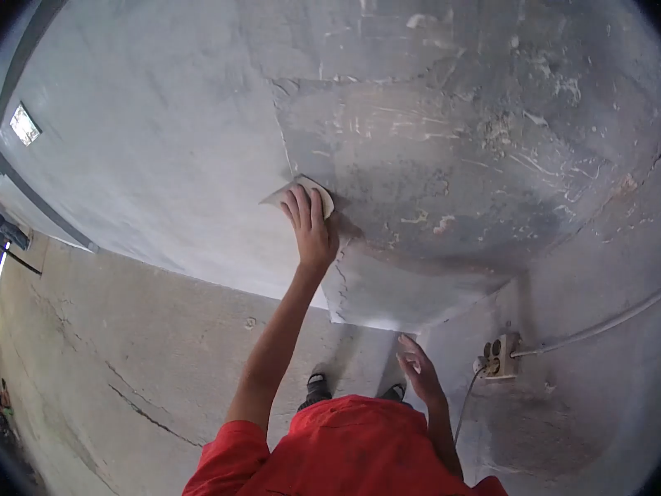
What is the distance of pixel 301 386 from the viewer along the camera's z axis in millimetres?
1287

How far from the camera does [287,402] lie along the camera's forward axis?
1.24 m

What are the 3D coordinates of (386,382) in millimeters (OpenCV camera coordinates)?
(318, 762, 1269)

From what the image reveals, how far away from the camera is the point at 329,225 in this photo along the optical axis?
43.3 centimetres

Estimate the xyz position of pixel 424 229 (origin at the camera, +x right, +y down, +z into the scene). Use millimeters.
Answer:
(162, -33, 420)

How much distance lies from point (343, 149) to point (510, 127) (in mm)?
203

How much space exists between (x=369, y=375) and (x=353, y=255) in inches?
39.68

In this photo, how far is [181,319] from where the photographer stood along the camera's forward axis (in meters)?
1.50

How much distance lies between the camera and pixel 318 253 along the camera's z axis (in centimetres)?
43.7

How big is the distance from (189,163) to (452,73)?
52.8 cm

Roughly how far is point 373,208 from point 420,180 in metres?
0.10

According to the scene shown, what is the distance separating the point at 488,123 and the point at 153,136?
59.2 centimetres

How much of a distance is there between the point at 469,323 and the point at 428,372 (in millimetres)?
391

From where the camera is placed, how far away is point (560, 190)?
0.782ft

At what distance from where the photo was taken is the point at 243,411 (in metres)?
0.30

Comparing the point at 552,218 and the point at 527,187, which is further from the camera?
the point at 552,218

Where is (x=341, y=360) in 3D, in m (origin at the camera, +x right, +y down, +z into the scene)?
(0.060, 0.635, 1.340)

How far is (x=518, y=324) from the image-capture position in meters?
0.45

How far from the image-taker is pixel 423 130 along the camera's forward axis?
246 millimetres
